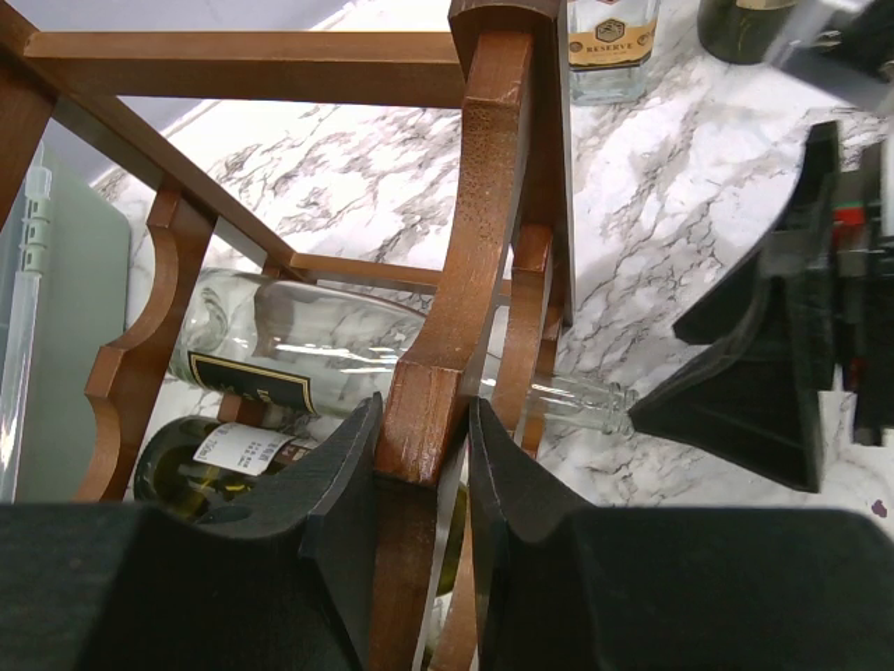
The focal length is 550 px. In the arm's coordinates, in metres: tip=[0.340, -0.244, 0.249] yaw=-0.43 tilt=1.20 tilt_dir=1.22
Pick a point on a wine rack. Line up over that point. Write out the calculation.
Wine rack: pixel (495, 69)
Going straight down, the gripper lands at: (426, 411)
Offset right in the picture ≈ 0.025 m
Offset up in the picture ≈ 0.083 m
Picture right, in the arm's axes = (cos(yaw), sin(yaw)) = (cos(-0.43), sin(-0.43)) = (0.909, -0.417)
Picture up, in the arm's axes = (-sin(yaw), cos(yaw)) = (0.417, 0.909)
Move = offset right × picture right + offset up × picture up = 0.025 × (0.909, -0.417) + 0.083 × (0.417, 0.909) = (0.057, 0.065) m
New position = tip + move = (0.340, -0.244) + (0.057, 0.065) = (0.397, -0.179) m
Distance to move = √(0.057² + 0.065²) = 0.086 m
Lined up already (within 0.02 m)? 0.086 ≥ 0.02, so no
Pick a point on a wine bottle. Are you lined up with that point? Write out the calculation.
Wine bottle: pixel (736, 28)
Going straight down, the gripper lands at: (426, 411)
Offset right in the picture ≈ 0.174 m
Offset up in the picture ≈ 0.300 m
Picture right, in the arm's axes = (cos(yaw), sin(yaw)) = (cos(-0.43), sin(-0.43)) = (0.909, -0.417)
Picture up, in the arm's axes = (-sin(yaw), cos(yaw)) = (0.417, 0.909)
Move = offset right × picture right + offset up × picture up = 0.174 × (0.909, -0.417) + 0.300 × (0.417, 0.909) = (0.283, 0.200) m
New position = tip + move = (0.340, -0.244) + (0.283, 0.200) = (0.623, -0.044) m
Distance to move = √(0.283² + 0.200²) = 0.347 m
Lined up (within 0.02 m)? 0.347 ≥ 0.02, so no
